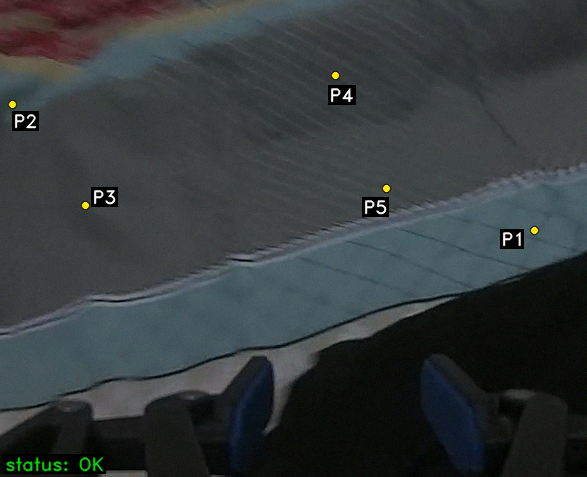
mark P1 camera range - 33.4 centimetres
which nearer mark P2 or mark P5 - mark P5
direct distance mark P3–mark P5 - 26.8 centimetres
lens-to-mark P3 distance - 48.0 centimetres
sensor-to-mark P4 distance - 47.0 centimetres
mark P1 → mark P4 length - 22.7 centimetres
